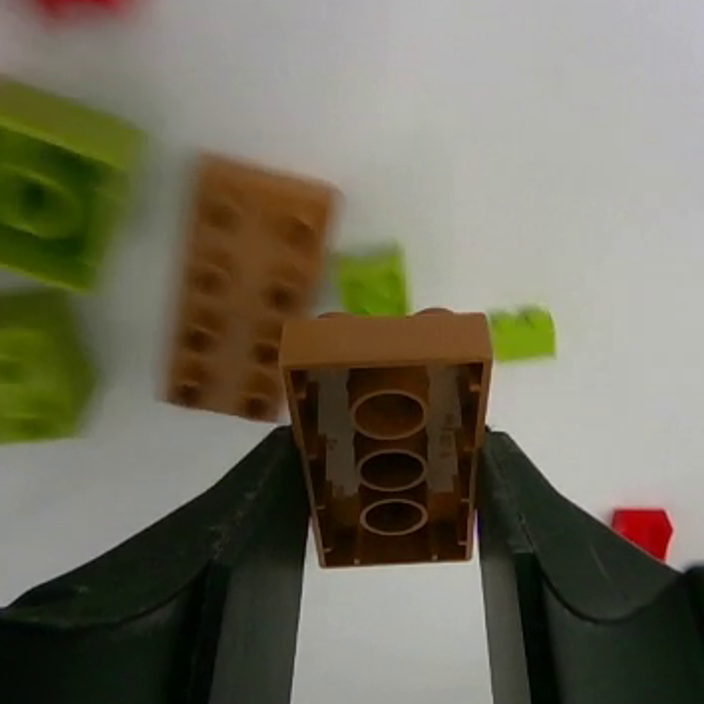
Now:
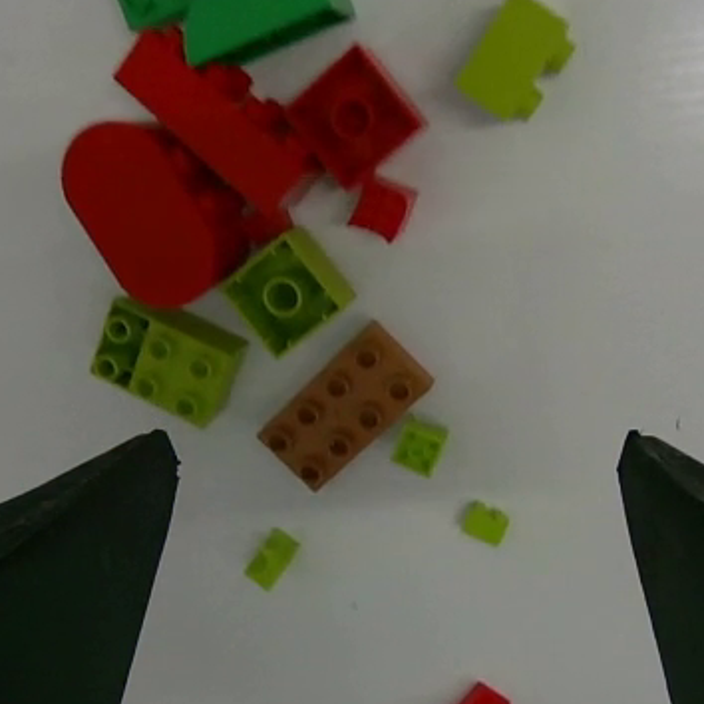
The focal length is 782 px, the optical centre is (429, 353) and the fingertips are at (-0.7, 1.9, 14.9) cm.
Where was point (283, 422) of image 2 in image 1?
[179, 365]
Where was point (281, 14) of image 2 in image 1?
out of view
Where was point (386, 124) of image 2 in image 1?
out of view
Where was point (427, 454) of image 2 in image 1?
[390, 294]
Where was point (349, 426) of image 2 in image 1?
[263, 319]
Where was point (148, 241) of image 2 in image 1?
out of view
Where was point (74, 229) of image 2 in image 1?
out of view
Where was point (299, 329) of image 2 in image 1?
[92, 234]
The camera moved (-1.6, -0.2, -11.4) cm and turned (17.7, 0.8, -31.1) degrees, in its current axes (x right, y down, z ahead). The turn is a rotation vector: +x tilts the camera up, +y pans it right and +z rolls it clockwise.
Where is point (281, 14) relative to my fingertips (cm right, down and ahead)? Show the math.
Same point in image 1: out of view, so can't triangulate
Depth by eye ~ 22.5 cm
Right of the camera = (x - centre x) * depth / focal length = (281 - 429) * 22.5 / 782 = -4.3 cm
Down from the camera = (y - centre y) * depth / focal length = (14 - 353) * 22.5 / 782 = -9.8 cm
From the fingertips = (right, down, depth) - fingertips = (-4.3, -9.8, 22.5) - (-0.7, 1.9, 14.9) = (-3.6, -11.7, 7.6) cm
If I closed now, would that point be between the fingertips? no
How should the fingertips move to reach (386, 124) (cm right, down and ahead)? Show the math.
Same point in image 1: out of view, so can't triangulate
Depth by eye ~ 24.0 cm
Right of the camera = (x - centre x) * depth / focal length = (386 - 429) * 24.0 / 782 = -1.3 cm
Down from the camera = (y - centre y) * depth / focal length = (124 - 353) * 24.0 / 782 = -7.0 cm
From the fingertips = (right, down, depth) - fingertips = (-1.3, -7.0, 24.0) - (-0.7, 1.9, 14.9) = (-0.6, -8.9, 9.1) cm
If I closed now, would that point be between the fingertips? no
